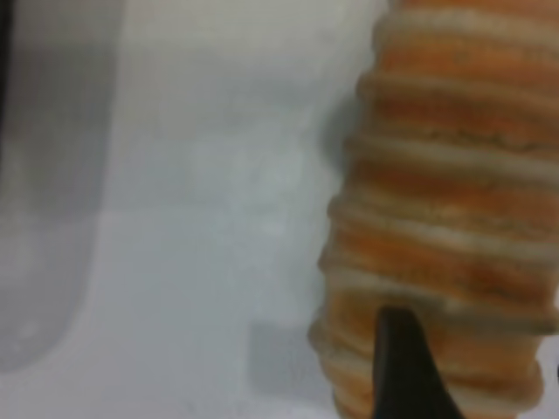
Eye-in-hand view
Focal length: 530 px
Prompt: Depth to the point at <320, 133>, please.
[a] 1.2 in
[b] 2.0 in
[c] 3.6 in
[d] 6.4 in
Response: [d] 6.4 in

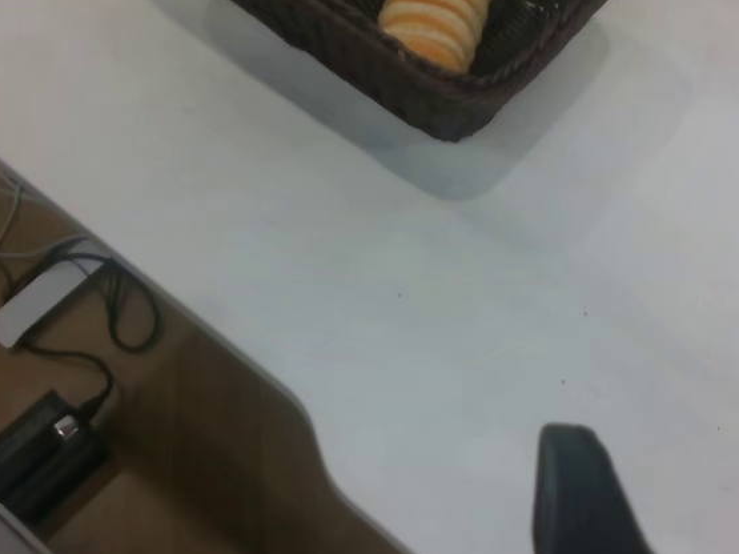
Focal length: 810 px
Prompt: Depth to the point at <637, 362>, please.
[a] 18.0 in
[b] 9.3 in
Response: [a] 18.0 in

